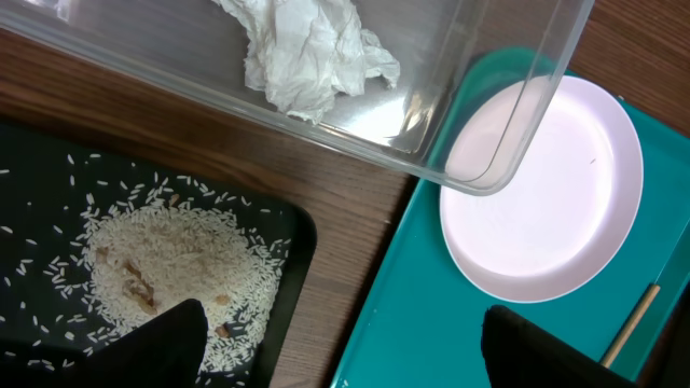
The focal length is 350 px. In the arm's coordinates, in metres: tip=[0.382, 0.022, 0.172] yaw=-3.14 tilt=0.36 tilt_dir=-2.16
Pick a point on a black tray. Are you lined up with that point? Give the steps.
Black tray: pixel (35, 183)
Spot straight below the gripper: (297, 202)
Gap right in the image ≈ -0.170 m
Gap up in the image ≈ 0.017 m
Image right, in the arm's axes = (cos(yaw), sin(yaw)) = (cos(-3.14), sin(-3.14)) = (-1.000, -0.002)
Image up, in the arm's axes = (-sin(yaw), cos(yaw)) = (0.002, -1.000)
Move = gap right · image right + gap up · image up = -0.170 · (-1.000, -0.002) + 0.017 · (0.002, -1.000) = (0.170, -0.017) m
New position = tip + move = (0.382, 0.022) + (0.170, -0.017) = (0.552, 0.005) m
Length of the move = √(0.170² + (-0.017)²) = 0.171 m
Lined up (within 0.02 m)? 0.171 ≥ 0.02, so no
